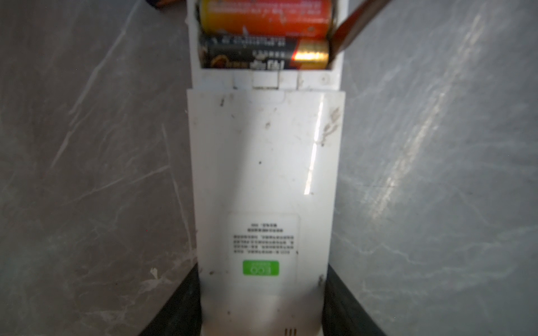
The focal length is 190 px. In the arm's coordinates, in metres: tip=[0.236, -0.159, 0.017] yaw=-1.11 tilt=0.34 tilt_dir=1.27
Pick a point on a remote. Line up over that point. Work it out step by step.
Remote: at (261, 160)
Where the gripper would land: (260, 273)
Offset right in the picture ≈ 0.004 m
Offset up in the picture ≈ 0.057 m
Picture right, in the arm's axes = (cos(yaw), sin(yaw)) = (cos(-1.11), sin(-1.11)) = (0.445, -0.896)
Picture up, in the arm's axes = (-sin(yaw), cos(yaw)) = (0.896, 0.445)
Move = offset right * picture right + offset up * picture up = 0.004 * (0.445, -0.896) + 0.057 * (0.896, 0.445) = (0.053, 0.022) m
Target = tip + move = (0.236, -0.159) + (0.053, 0.022) = (0.289, -0.137) m
Distance to move = sqrt(0.053^2 + 0.022^2) = 0.057 m
Lined up before the move (within 0.02 m)? 0.057 >= 0.02, so no
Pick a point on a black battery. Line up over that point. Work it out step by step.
Black battery: at (256, 55)
Where the gripper would land: (260, 273)
Offset right in the picture ≈ 0.002 m
Offset up in the picture ≈ 0.091 m
Picture right, in the arm's axes = (cos(yaw), sin(yaw)) = (cos(-1.11), sin(-1.11)) = (0.445, -0.896)
Picture up, in the arm's axes = (-sin(yaw), cos(yaw)) = (0.896, 0.445)
Move = offset right * picture right + offset up * picture up = 0.002 * (0.445, -0.896) + 0.091 * (0.896, 0.445) = (0.082, 0.039) m
Target = tip + move = (0.236, -0.159) + (0.082, 0.039) = (0.318, -0.120) m
Distance to move = sqrt(0.082^2 + 0.039^2) = 0.091 m
Lined up before the move (within 0.02 m)? 0.091 >= 0.02, so no
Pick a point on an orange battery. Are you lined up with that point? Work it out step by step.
Orange battery: at (266, 17)
Where the gripper would land: (260, 273)
Offset right in the picture ≈ 0.004 m
Offset up in the picture ≈ 0.101 m
Picture right, in the arm's axes = (cos(yaw), sin(yaw)) = (cos(-1.11), sin(-1.11)) = (0.445, -0.896)
Picture up, in the arm's axes = (-sin(yaw), cos(yaw)) = (0.896, 0.445)
Move = offset right * picture right + offset up * picture up = 0.004 * (0.445, -0.896) + 0.101 * (0.896, 0.445) = (0.092, 0.041) m
Target = tip + move = (0.236, -0.159) + (0.092, 0.041) = (0.328, -0.118) m
Distance to move = sqrt(0.092^2 + 0.041^2) = 0.101 m
Lined up (within 0.02 m)? 0.101 >= 0.02, so no
